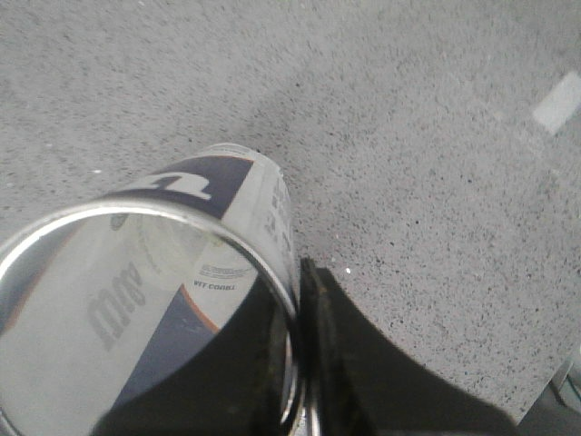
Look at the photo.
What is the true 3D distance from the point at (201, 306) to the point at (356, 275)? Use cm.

17.0 cm.

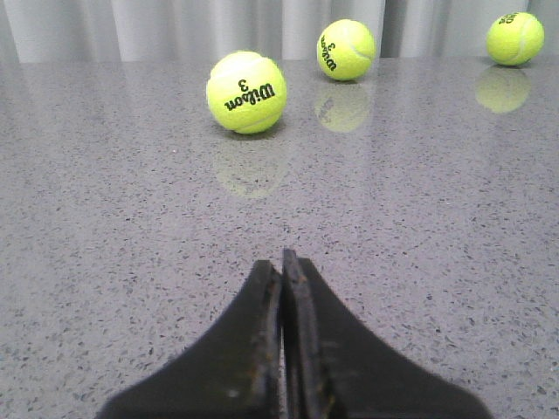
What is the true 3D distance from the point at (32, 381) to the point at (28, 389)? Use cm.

0.4 cm.

